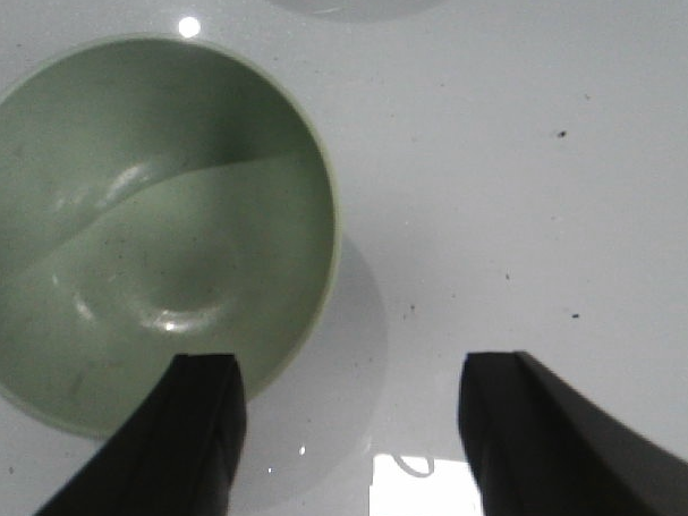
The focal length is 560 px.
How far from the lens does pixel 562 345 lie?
0.248 m

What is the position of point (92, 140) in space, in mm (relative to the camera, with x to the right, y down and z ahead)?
(-106, -50, 234)

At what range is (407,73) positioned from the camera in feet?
0.870

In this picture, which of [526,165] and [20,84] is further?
[526,165]

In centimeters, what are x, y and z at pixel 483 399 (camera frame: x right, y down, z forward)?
(2.4, 2.4, 9.6)

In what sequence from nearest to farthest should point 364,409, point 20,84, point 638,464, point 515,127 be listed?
point 638,464
point 20,84
point 364,409
point 515,127

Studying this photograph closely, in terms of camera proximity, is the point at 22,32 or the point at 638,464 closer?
the point at 638,464

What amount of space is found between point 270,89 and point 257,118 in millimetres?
19

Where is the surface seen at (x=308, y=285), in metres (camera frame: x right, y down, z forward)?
(-0.014, 0.011, 0.225)

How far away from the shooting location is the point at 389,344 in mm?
246

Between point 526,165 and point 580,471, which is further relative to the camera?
point 526,165

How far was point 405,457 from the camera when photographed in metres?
0.240

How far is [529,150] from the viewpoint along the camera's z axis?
0.856 feet

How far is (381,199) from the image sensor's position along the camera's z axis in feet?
0.837

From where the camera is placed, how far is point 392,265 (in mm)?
251

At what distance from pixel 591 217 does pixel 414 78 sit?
0.104 meters

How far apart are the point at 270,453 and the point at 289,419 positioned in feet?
0.052

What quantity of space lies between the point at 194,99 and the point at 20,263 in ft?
0.314

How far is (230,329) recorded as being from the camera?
0.243 metres

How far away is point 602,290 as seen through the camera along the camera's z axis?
252 mm

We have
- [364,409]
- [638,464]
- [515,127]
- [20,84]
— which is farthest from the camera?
[515,127]

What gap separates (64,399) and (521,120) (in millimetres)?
224

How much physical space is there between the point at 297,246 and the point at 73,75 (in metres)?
0.108
